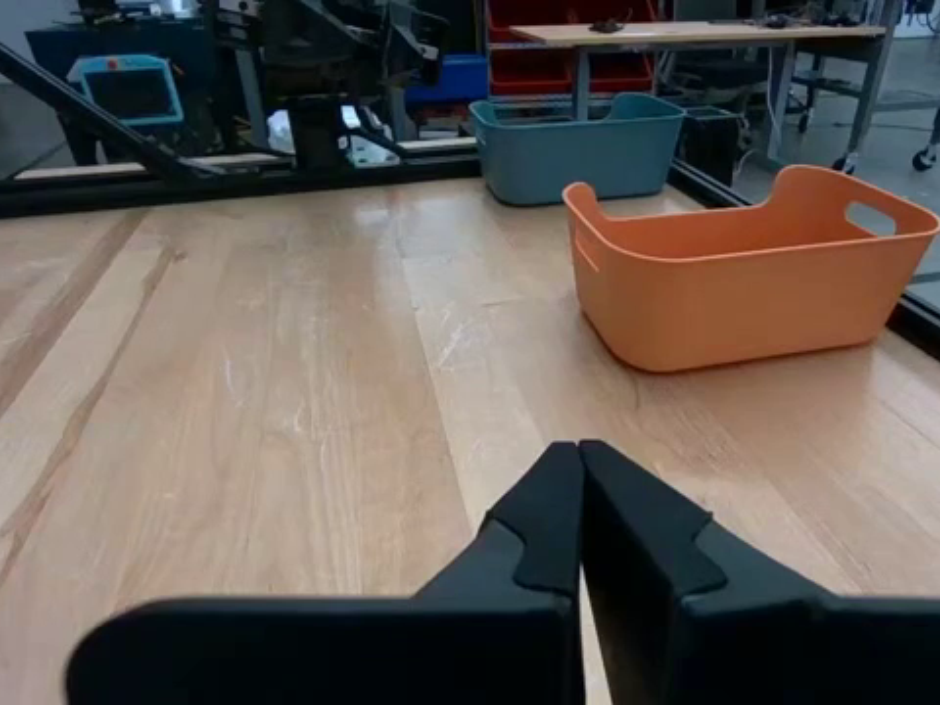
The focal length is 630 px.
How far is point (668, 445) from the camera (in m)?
0.318
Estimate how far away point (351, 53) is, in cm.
48.4
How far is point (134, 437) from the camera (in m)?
0.328
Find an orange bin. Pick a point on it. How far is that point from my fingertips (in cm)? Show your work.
Where the fingertips would meet: pixel (582, 462), depth ≈ 10.9 cm
Orange bin: pixel (727, 284), depth ≈ 32.9 cm
Ahead = object depth − fingertip depth = 32.9 − 10.9 = 22.0 cm
Right of the fingertips ≈ 9.7 cm
Down from the fingertips ≈ -5.5 cm
Straight-line distance = √(ahead² + right² + down²) = √(22.0² + 9.7² + (-5.5)²) = 24.7 cm
